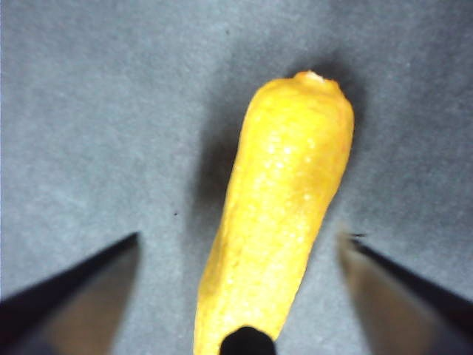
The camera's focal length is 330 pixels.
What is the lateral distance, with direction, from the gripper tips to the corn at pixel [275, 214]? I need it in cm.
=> 1.2 to the right
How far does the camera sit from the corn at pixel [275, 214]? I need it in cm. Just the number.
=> 11.6
